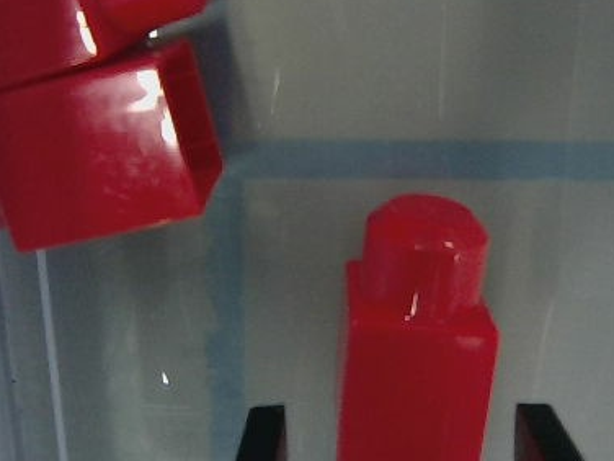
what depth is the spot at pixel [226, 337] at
It's about 19.0 cm away.
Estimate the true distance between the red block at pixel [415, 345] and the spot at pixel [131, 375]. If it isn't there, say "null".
Roughly 8.0 cm.
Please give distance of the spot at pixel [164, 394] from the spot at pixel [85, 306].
It comes to 3.0 cm.
